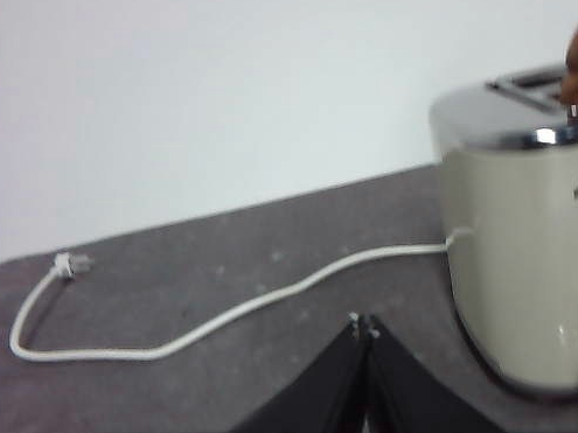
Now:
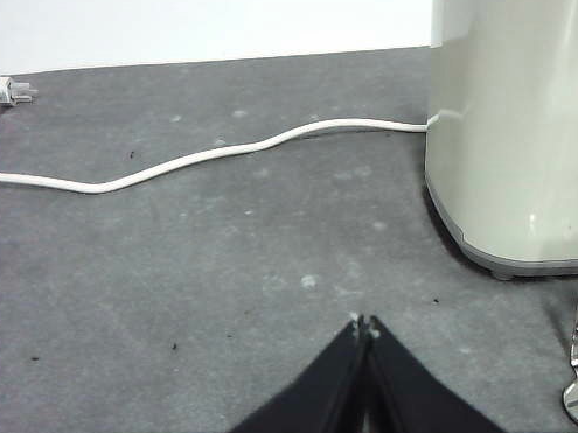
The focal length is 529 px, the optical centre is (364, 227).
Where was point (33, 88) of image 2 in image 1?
[90, 258]
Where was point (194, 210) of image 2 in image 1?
[245, 364]
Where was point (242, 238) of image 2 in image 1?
hidden
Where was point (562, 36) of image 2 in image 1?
[550, 192]
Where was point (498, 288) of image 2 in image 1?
[543, 414]
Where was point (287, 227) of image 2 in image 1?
hidden
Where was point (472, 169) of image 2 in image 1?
[495, 305]
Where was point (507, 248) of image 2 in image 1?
[543, 376]
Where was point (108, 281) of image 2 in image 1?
out of view
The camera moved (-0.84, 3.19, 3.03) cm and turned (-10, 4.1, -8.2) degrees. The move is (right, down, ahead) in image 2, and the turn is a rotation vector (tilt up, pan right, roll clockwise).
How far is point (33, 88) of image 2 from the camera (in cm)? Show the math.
In image 1: (90, 258)
Lens distortion: small
With the camera's turn undone = (90, 258) rotated by (10, -4.1, 8.2) degrees = (42, 120)
Parallax in y = 120 - 88 = 32 px
Pixels from centre = 120 - 227 = -107 px
Depth = (focal length * move down - pixels from centre * move ahead) / parallax = (529 * 3.19 - (-107) * 3.03) / 32 = (1687.51 - (-324.21)) / 32 = 2011.72 / 32 = 62.9 cm
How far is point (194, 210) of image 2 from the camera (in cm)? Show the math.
In image 1: (245, 364)
Lens distortion: small
With the camera's turn undone = (245, 364) rotated by (10, -4.1, 8.2) degrees = (196, 250)
Parallax in y = 250 - 210 = 40 px
Pixels from centre = 250 - 227 = 23 px
Depth = (focal length * move down - pixels from centre * move ahead) / parallax = (529 * 3.19 - 23 * 3.03) / 40 = (1687.51 - 69.69) / 40 = 1617.82 / 40 = 40.4 cm
